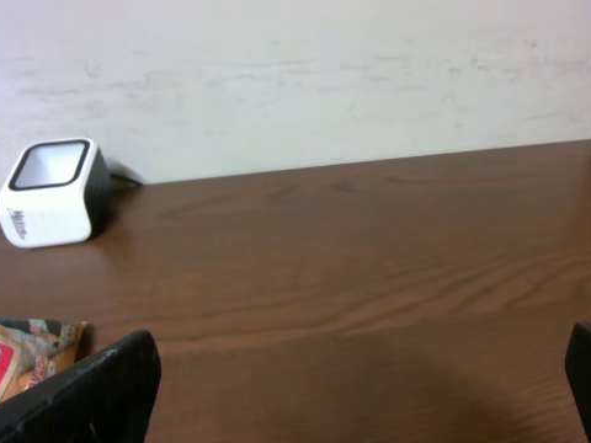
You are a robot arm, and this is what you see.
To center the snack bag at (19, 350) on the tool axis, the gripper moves 22 cm to the left and 11 cm down.
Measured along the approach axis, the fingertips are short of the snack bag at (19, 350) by 13 cm.
